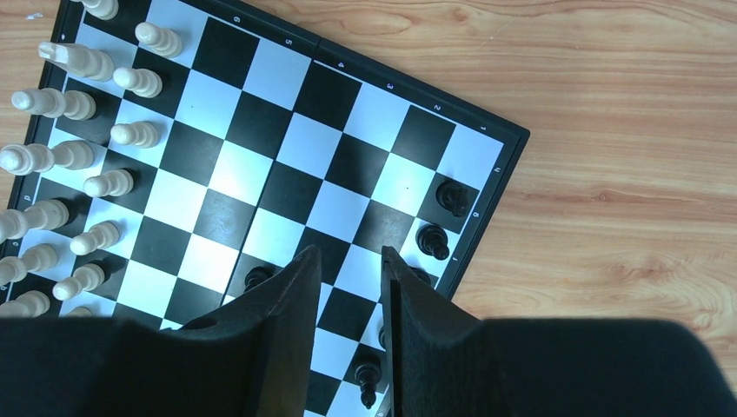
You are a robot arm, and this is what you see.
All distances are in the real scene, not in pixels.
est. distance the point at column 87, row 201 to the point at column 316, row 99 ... 15.6 cm
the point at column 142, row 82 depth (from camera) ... 20.3 cm
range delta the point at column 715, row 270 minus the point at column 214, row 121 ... 5.2 cm
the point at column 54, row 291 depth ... 21.2 cm
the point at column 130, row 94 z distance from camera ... 21.9 cm
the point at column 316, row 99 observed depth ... 22.5 cm
